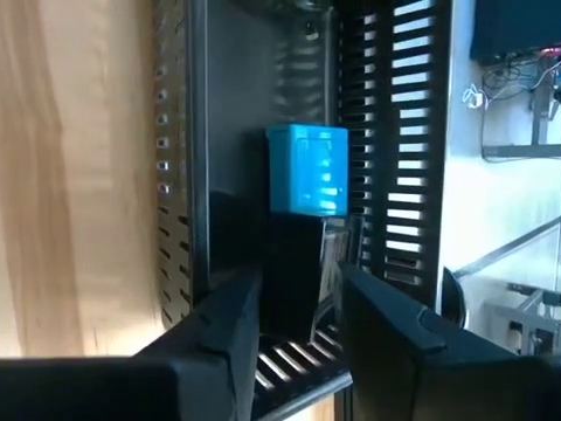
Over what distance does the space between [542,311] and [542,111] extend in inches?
58.84

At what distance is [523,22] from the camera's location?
2092mm

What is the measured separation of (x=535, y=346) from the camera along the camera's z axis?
8.966 feet

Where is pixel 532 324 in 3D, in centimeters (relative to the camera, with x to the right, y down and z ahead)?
(178.6, 81.0, 271.6)

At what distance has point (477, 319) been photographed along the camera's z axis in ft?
9.060

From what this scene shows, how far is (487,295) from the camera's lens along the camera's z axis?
282.9 centimetres

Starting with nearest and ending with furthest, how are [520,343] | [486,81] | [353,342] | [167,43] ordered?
[353,342] → [167,43] → [486,81] → [520,343]

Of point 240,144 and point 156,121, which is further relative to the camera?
point 240,144

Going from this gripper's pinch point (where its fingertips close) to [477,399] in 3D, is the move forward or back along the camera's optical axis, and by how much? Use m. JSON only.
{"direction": "back", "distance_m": 0.063}

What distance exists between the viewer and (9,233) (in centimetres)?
10.2

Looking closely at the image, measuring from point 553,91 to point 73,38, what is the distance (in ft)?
10.317

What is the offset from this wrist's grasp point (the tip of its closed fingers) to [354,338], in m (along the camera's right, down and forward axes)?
(0.010, 0.011, -0.023)

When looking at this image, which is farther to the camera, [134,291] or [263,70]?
[263,70]

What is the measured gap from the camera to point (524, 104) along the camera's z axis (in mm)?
2825

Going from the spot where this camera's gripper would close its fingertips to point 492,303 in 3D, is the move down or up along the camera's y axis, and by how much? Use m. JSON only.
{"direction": "down", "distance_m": 0.691}

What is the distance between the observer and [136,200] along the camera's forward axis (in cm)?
12.7

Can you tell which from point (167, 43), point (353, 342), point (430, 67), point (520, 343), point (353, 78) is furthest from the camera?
point (520, 343)

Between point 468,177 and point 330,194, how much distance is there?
2.557m

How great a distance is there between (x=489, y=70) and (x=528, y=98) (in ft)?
1.982

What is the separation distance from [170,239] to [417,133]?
4.02 inches

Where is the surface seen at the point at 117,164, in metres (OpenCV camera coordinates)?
(-0.053, -0.015, 0.121)

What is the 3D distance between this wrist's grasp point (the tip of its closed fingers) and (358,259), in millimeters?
63

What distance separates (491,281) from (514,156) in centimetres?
94.3

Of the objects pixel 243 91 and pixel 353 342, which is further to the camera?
pixel 243 91

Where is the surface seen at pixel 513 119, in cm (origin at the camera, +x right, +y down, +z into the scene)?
(168.5, -65.6, 276.7)

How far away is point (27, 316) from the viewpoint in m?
0.107

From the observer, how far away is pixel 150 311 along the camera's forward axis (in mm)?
134
